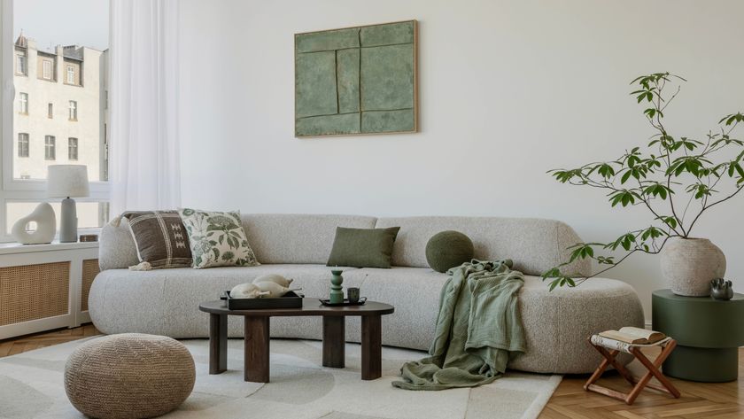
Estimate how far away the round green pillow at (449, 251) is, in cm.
430.5
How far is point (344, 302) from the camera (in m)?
3.637
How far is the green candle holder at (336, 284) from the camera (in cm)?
358.8
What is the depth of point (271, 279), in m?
3.684
